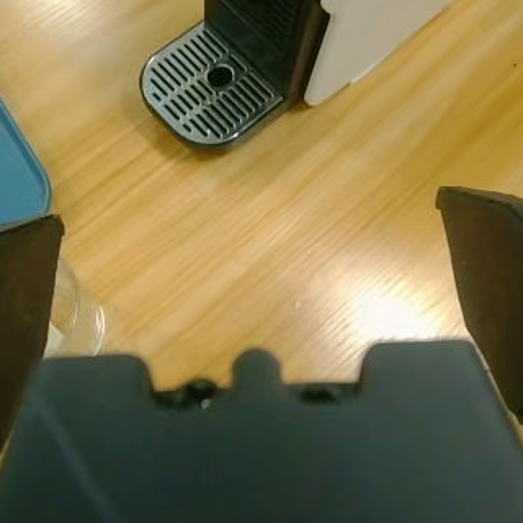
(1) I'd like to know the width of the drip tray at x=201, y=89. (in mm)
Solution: 82 millimeters.
